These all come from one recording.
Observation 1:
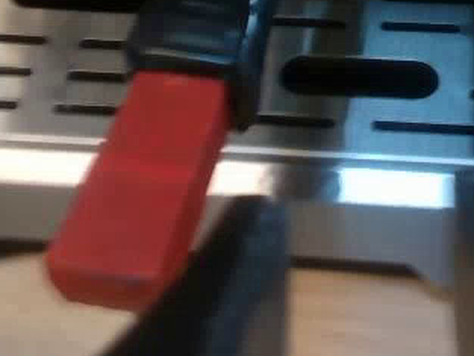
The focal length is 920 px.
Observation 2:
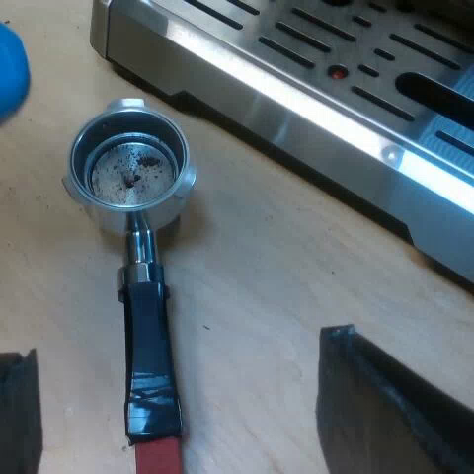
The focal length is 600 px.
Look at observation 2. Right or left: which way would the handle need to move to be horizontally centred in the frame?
right
